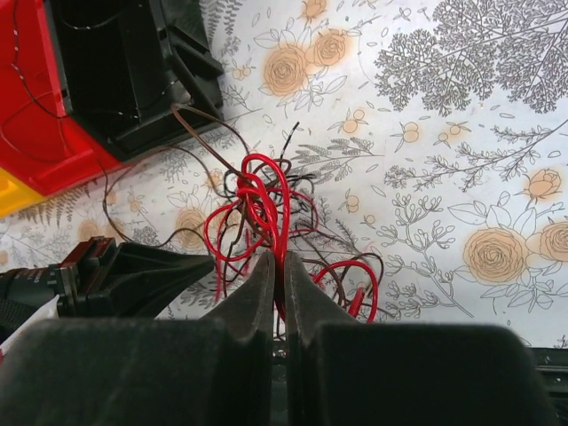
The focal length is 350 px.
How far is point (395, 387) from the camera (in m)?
0.030
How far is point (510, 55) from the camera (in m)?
0.235
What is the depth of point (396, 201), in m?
0.267
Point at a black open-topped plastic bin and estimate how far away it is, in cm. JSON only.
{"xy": [133, 58], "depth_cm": 36.2}
